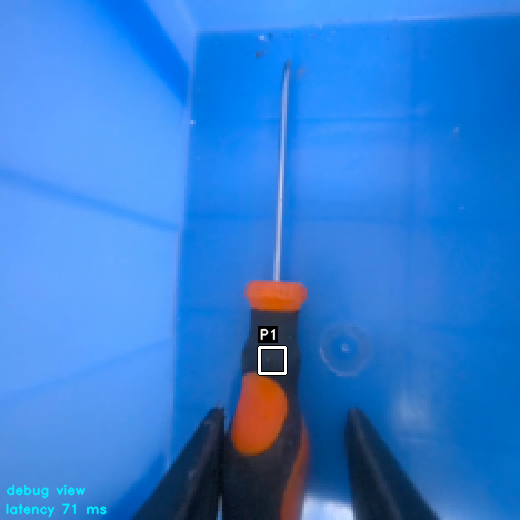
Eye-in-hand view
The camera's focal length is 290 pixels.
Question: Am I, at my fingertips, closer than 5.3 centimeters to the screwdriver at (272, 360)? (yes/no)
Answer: Yes.

